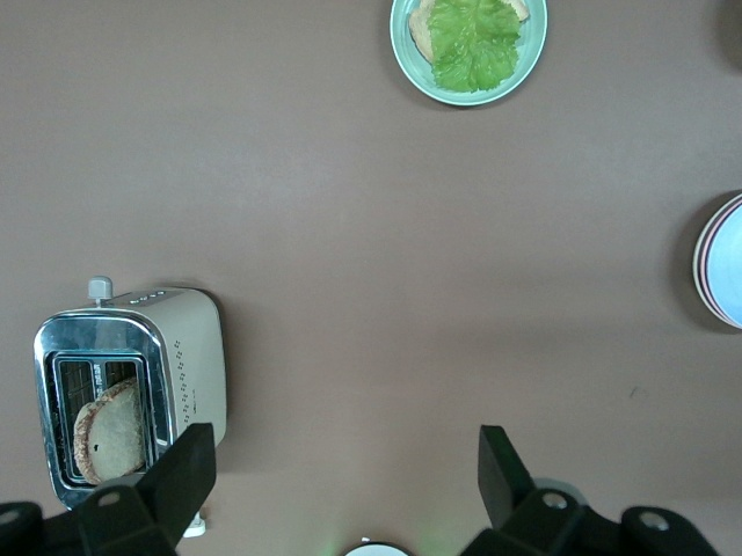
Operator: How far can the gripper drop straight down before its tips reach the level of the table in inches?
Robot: 18.6 in
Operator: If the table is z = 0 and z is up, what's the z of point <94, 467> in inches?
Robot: 8.3 in
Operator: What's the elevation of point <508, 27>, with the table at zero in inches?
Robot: 1.6 in
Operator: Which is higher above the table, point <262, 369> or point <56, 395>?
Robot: point <56, 395>
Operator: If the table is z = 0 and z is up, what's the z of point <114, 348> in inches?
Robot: 6.6 in
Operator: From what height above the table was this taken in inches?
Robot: 24.6 in
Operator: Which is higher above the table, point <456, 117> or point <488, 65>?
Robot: point <488, 65>
